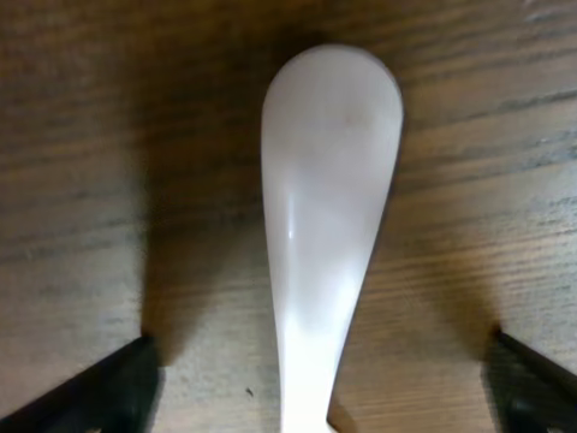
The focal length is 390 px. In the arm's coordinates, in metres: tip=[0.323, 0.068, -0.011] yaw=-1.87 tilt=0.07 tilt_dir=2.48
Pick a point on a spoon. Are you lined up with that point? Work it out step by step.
Spoon: pixel (333, 98)
Going straight down, the gripper lands at: (322, 355)
Gap right in the picture ≈ 0.001 m
Gap up in the picture ≈ 0.063 m
Picture right, in the arm's axes = (cos(yaw), sin(yaw)) = (cos(-1.87), sin(-1.87)) = (-0.295, -0.956)
Picture up, in the arm's axes = (-sin(yaw), cos(yaw)) = (0.956, -0.295)
Move = gap right · picture right + gap up · picture up = 0.001 · (-0.295, -0.956) + 0.063 · (0.956, -0.295) = (0.060, -0.020) m
Target = tip + move = (0.323, 0.068) + (0.060, -0.020) = (0.383, 0.048) m
Length of the move = √(0.060² + (-0.020)²) = 0.063 m
Lined up (within 0.02 m)? 0.063 ≥ 0.02, so no
